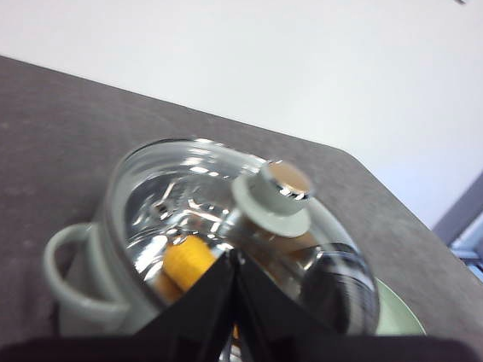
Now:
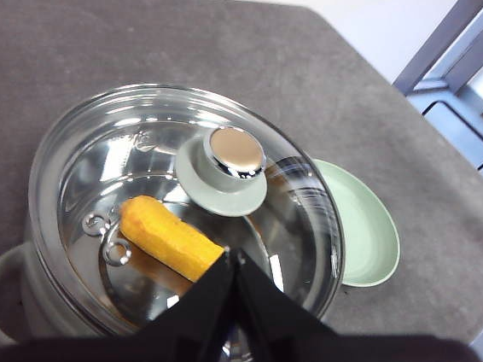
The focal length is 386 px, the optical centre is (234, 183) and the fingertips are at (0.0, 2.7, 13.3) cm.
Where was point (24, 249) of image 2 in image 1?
[92, 229]
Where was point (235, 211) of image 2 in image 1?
[279, 230]
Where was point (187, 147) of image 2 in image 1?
[244, 178]
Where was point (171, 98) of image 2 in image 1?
[229, 160]
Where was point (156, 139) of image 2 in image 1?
[210, 191]
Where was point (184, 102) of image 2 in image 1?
[238, 166]
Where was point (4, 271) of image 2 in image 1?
[70, 241]
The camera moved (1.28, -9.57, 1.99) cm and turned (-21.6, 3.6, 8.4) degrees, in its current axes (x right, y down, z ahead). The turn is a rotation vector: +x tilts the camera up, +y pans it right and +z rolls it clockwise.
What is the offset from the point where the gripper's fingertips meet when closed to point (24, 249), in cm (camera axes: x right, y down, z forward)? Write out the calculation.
Same point in image 1: (92, 229)
Lens distortion: small
Corrected for the turn = (92, 229) rotated by (21.6, -3.6, -8.4) degrees = (59, 104)
Disparity in y = 104 - 249 = -145 px
Pixels from centre = 104 - 183 = -79 px
Depth = (focal length * move down - pixels from centre * move ahead) / disparity = (386 * (-9.57) - (-79) * 1.99) / (-145) = (-3694.02 - (-157.21)) / (-145) = -3536.81 / (-145) = 24.4 cm
Right of the camera = (x - centre x) * depth / focal length = (24 - 234) * 24.4 / 386 = -13.3 cm
Down from the camera = (y - centre y) * depth / focal length = (249 - 183) * 24.4 / 386 = 4.2 cm
From the fingertips = (right, down, depth) - fingertips = (-13.3, 4.2, 24.4) - (0.0, 2.7, 13.3) = (-13.3, 1.5, 11.1) cm
Would the fingertips close on that exact spot? no
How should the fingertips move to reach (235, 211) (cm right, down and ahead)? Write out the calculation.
Same point in image 1: (279, 230)
Lens distortion: small
Corrected for the turn = (279, 230) rotated by (21.6, -3.6, -8.4) degrees = (251, 77)
Disparity in y = 77 - 211 = -134 px
Pixels from centre = 77 - 183 = -106 px
Depth = (focal length * move down - pixels from centre * move ahead) / disparity = (386 * (-9.57) - (-106) * 1.99) / (-134) = (-3694.02 - (-210.94)) / (-134) = -3483.08 / (-134) = 26.0 cm
Right of the camera = (x - centre x) * depth / focal length = (235 - 234) * 26.0 / 386 = 0.1 cm
Down from the camera = (y - centre y) * depth / focal length = (211 - 183) * 26.0 / 386 = 1.9 cm
From the fingertips = (right, down, depth) - fingertips = (0.1, 1.9, 26.0) - (0.0, 2.7, 13.3) = (0.1, -0.8, 12.7) cm
Would the fingertips close on that exact spot? no
